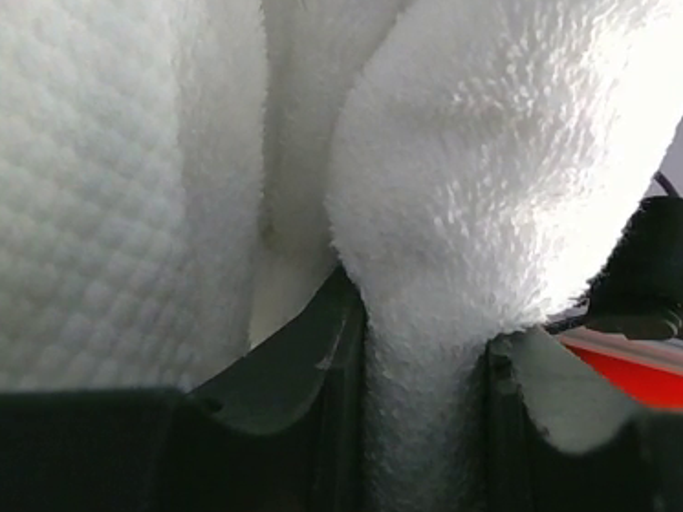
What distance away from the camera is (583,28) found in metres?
0.10

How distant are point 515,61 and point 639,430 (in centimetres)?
7.3

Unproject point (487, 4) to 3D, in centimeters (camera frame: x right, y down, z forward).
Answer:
(2.1, -3.7, 10.1)

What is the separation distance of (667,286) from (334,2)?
34.7 centimetres

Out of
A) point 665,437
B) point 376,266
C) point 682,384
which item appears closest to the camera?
point 665,437

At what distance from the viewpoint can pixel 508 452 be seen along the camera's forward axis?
0.245 feet

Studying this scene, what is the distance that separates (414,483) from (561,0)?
0.08m

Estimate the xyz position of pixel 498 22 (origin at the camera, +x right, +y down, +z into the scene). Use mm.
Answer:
(23, -34, 99)

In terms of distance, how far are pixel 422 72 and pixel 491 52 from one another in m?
0.01

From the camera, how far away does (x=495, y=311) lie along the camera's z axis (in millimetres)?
105

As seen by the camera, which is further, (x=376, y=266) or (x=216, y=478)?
(x=376, y=266)

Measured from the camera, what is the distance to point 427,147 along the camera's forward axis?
106 mm

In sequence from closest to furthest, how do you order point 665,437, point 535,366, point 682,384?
point 665,437, point 535,366, point 682,384

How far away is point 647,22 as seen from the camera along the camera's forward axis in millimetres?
96

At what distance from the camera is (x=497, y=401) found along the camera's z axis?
0.08 metres

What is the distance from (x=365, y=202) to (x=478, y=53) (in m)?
0.03

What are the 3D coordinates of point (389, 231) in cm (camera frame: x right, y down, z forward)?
(0.7, -0.4, 10.9)

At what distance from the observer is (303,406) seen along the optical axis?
0.250ft

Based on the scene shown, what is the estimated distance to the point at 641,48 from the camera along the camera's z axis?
98mm

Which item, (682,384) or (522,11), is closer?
(522,11)

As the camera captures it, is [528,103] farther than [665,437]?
Yes

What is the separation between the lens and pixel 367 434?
0.336ft

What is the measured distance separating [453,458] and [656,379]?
2.263 ft
